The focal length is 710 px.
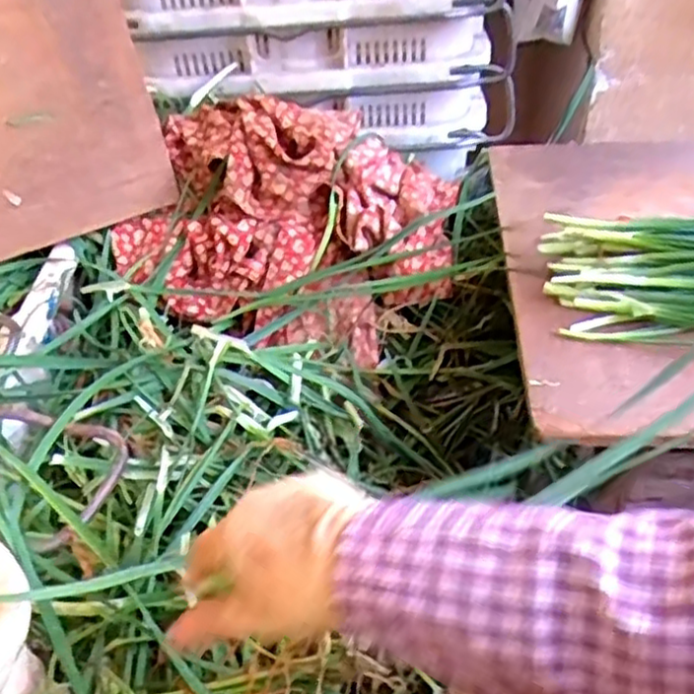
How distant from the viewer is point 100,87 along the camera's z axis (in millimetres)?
665

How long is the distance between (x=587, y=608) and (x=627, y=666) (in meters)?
0.026

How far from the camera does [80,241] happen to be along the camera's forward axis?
74.0cm

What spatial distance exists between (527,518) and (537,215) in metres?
0.429

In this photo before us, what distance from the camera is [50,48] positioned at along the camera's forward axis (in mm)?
633

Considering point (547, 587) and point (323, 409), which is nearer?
point (547, 587)

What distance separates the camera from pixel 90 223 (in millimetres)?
720

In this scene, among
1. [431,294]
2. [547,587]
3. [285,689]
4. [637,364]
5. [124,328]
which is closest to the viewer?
[547,587]

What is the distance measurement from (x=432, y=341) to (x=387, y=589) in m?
0.419

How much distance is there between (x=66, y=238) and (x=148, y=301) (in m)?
0.129

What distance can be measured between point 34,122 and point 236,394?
311mm

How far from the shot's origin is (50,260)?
707 millimetres

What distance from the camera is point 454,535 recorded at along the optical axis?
31.2cm

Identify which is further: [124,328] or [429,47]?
[429,47]

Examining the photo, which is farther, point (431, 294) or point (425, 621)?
point (431, 294)

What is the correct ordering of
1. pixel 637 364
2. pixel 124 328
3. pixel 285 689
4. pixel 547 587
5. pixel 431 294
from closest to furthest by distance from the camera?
pixel 547 587 → pixel 285 689 → pixel 637 364 → pixel 124 328 → pixel 431 294

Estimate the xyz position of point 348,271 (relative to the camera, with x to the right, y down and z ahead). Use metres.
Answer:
(0.001, -0.075, 0.709)

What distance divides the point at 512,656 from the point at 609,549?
59 millimetres

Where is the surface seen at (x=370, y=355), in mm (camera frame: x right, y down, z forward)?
(23, 8, 702)

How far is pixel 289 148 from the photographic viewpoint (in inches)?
27.66

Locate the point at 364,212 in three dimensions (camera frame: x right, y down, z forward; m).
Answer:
(0.017, -0.130, 0.686)

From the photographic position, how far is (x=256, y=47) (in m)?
0.832

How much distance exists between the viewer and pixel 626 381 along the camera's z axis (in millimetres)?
509
